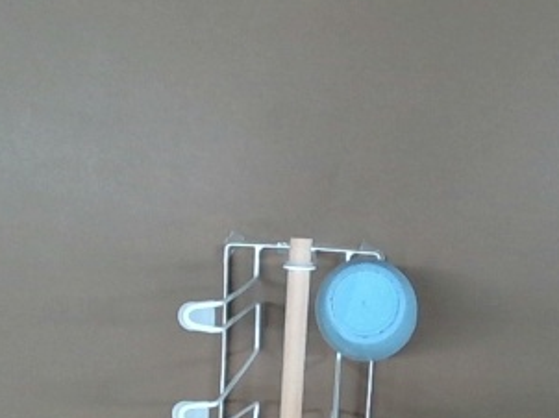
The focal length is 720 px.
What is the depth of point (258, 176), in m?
0.62
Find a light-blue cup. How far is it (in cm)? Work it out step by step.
Location: (367, 304)
Edge pixels: (365, 261), (365, 359)
Size in pixels = 359 - 261 = 98 px
Physical size ≈ 6.8 cm
Depth = focal length · physical size / size in pixels = 720 · 6.8 / 98 = 50.0 cm
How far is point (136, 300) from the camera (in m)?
0.63
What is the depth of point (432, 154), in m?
0.61
